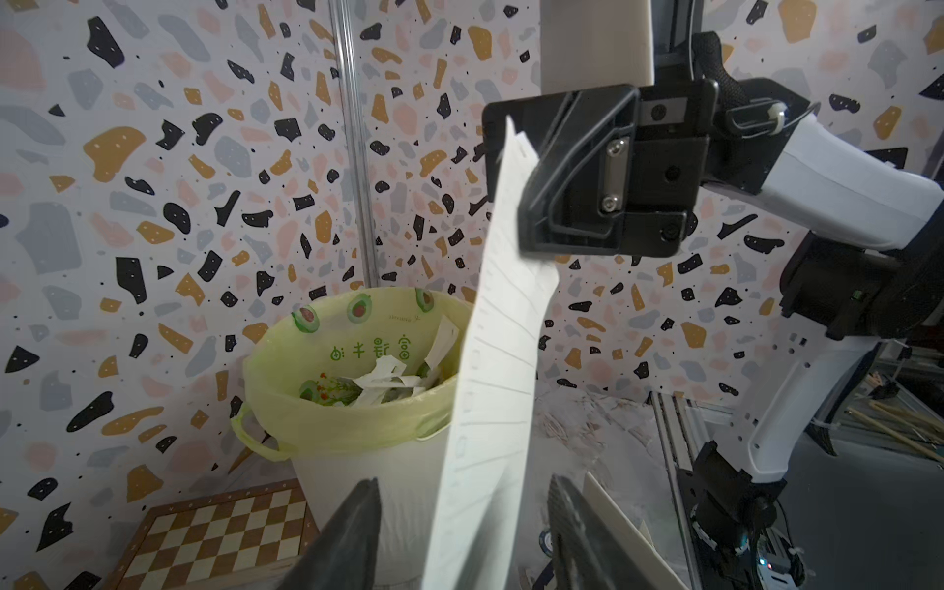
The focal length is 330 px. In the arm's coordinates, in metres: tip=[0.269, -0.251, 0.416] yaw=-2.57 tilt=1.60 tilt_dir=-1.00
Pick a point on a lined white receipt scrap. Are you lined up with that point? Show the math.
Lined white receipt scrap: at (486, 447)
Where the gripper would land, going straight down: (466, 494)
Error right in the image ~ 0.006 m
Error up in the image ~ 0.008 m
Image right, in the arm's axes = (cos(yaw), sin(yaw)) = (cos(-2.57), sin(-2.57)) = (-0.841, -0.541)
Image up, in the arm's axes = (-sin(yaw), cos(yaw)) = (0.541, -0.841)
Move = error right * image right + error up * image up = 0.006 * (-0.841, -0.541) + 0.008 * (0.541, -0.841) = (-0.001, -0.010) m
Goal = tip + move = (0.269, -0.251) + (-0.001, -0.010) = (0.268, -0.261) m
Length of the move = sqrt((-0.001)**2 + (-0.010)**2) = 0.010 m
Lined up (within 0.02 m)? 0.010 < 0.02, so yes
